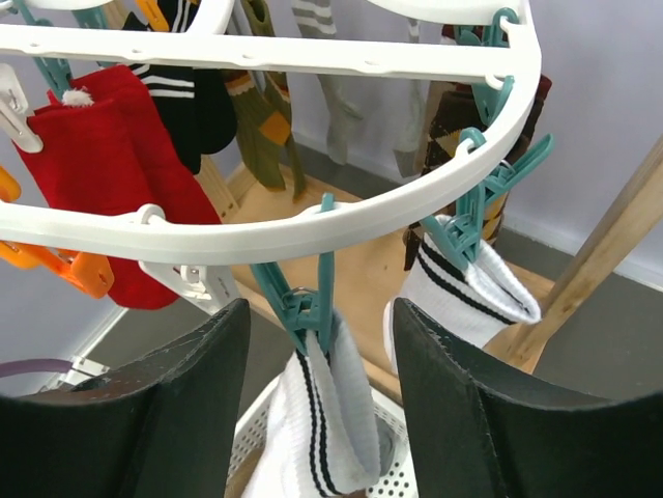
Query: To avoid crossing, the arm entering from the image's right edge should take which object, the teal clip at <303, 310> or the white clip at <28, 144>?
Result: The teal clip.
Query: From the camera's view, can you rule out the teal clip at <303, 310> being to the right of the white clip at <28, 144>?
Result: No.
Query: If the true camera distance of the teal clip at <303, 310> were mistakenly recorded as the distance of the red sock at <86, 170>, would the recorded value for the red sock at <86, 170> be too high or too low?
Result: Too low.
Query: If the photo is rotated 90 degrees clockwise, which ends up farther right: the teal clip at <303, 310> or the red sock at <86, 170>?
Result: The red sock.
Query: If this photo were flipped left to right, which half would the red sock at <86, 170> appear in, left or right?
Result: Right.
